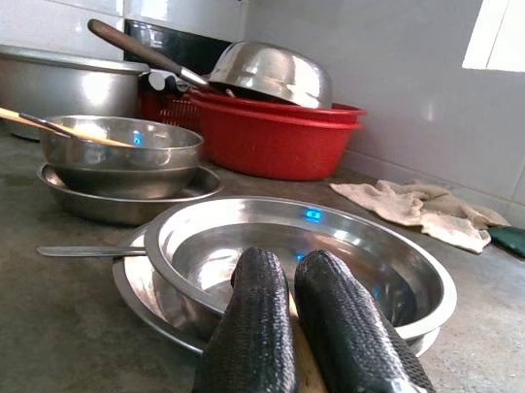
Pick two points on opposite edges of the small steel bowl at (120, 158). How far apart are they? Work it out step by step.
Physical span ≈ 13.1 cm
Edges: (43, 151), (197, 165)
Span in pixels = √((197 − 43)² + (165 − 151)²) = 155 px
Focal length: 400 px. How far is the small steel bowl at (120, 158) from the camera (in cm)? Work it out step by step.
Distance = focal length × physical span ÷ span in pixels = 400 × 13.1 ÷ 155 = 33.8 cm
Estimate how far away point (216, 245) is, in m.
0.25
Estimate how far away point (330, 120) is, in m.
0.55
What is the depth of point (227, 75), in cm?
57.2
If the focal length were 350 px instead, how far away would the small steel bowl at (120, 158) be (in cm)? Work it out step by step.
Distance = focal length × physical span ÷ span in pixels = 350 × 13.1 ÷ 155 = 29.6 cm
